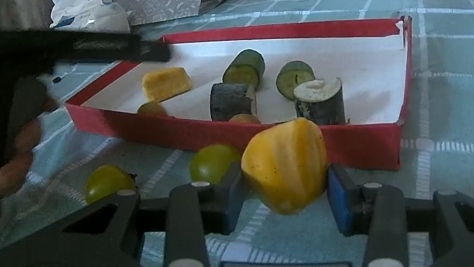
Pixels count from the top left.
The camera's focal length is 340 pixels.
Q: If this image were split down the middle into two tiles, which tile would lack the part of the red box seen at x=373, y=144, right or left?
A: left
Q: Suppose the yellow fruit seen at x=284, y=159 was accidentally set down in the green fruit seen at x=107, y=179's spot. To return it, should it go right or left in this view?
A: right
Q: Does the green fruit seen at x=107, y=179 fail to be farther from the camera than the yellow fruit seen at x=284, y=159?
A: no
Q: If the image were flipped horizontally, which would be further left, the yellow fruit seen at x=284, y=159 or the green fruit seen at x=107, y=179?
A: the yellow fruit
